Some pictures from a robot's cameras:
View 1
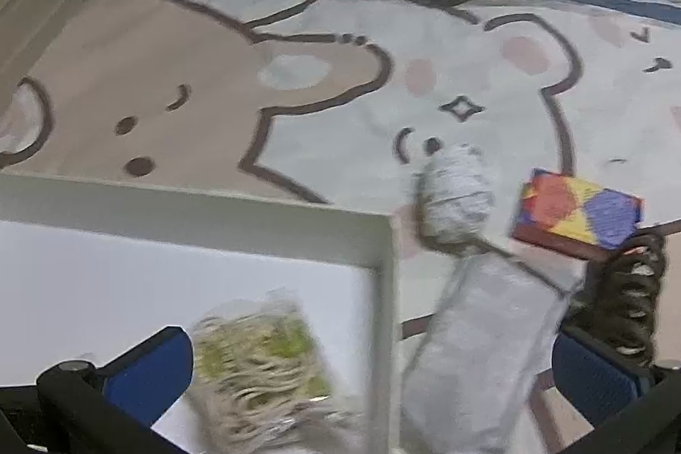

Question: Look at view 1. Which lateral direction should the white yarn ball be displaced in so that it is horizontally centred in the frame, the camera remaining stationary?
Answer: Left

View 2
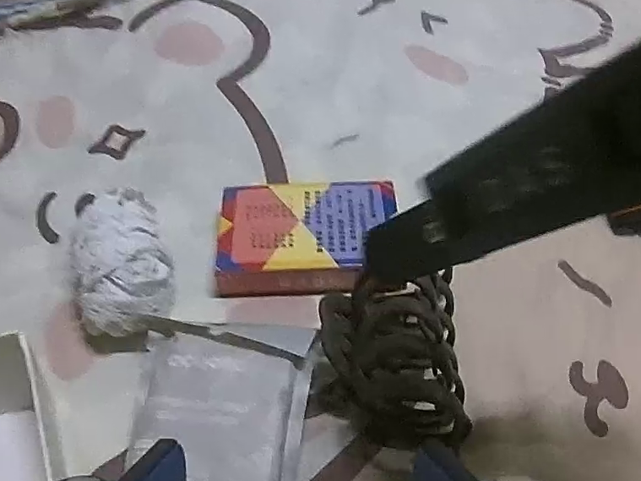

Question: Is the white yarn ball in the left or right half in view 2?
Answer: Left

